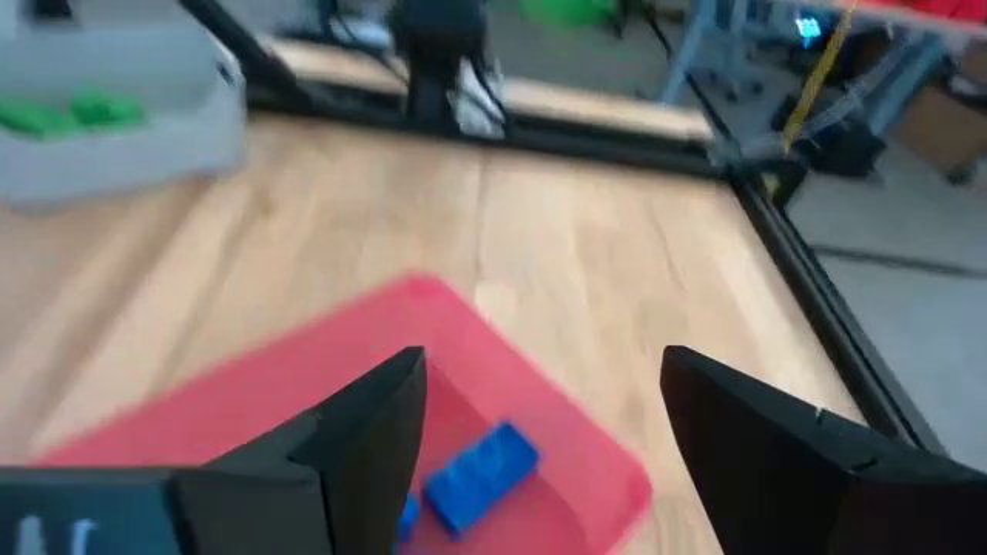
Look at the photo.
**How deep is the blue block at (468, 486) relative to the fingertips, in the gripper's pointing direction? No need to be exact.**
12 cm along the approach axis.

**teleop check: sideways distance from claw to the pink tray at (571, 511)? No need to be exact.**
It's 3 cm to the right.

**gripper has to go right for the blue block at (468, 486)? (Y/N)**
N

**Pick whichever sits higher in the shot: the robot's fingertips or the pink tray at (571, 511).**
The robot's fingertips are higher in the shot.

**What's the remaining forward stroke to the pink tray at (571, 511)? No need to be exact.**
13 cm from the fingertips.

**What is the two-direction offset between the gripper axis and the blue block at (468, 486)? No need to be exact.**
It's 3 cm to the left and 14 cm down in the gripper's frame.

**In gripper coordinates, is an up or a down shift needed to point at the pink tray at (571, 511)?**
To aim directly at the pink tray at (571, 511), the end effector must shift, in its own frame, down.

